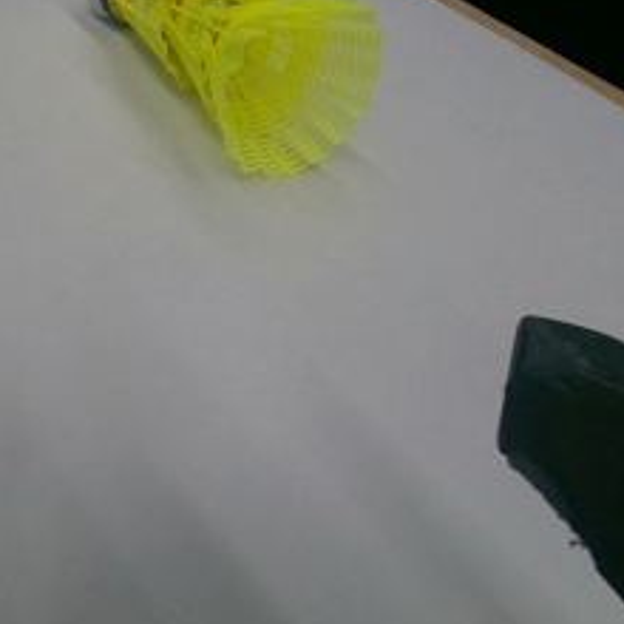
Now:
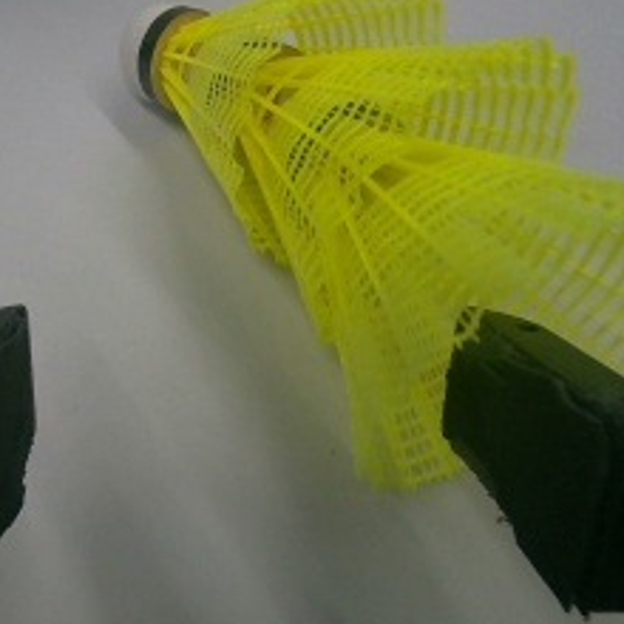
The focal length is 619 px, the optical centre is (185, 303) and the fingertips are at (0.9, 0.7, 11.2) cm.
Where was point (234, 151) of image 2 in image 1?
[161, 35]
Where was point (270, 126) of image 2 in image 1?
[176, 17]
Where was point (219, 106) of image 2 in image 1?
[150, 13]
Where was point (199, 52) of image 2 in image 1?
out of view
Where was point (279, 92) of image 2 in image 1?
out of view
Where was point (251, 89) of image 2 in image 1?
[164, 1]
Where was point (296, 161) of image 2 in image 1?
[191, 33]
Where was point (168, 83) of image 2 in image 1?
[119, 5]
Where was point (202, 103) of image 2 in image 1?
[142, 13]
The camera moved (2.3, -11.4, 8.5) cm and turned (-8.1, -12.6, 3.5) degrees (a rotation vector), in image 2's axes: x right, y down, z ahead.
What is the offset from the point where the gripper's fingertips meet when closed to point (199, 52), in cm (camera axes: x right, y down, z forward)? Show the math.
Same point in image 1: out of view, so can't triangulate
Depth ≈ 14.4 cm
Right of the camera = (x - centre x) × depth / focal length = (199 - 185) × 14.4 / 619 = 0.3 cm
Down from the camera = (y - centre y) × depth / focal length = (52 - 303) × 14.4 / 619 = -5.8 cm
Offset = (right, down, depth) - fingertips = (0.3, -5.8, 14.4) - (0.9, 0.7, 11.2) = (-0.6, -6.5, 3.2) cm
Would the fingertips close on that exact spot? no
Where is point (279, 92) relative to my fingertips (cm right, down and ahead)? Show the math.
Same point in image 1: out of view, so can't triangulate
Depth ≈ 12.3 cm
Right of the camera = (x - centre x) × depth / focal length = (279 - 185) × 12.3 / 619 = 1.9 cm
Down from the camera = (y - centre y) × depth / focal length = (92 - 303) × 12.3 / 619 = -4.2 cm
Offset = (right, down, depth) - fingertips = (1.9, -4.2, 12.3) - (0.9, 0.7, 11.2) = (1.0, -4.9, 1.1) cm
Would the fingertips close on that exact spot? no
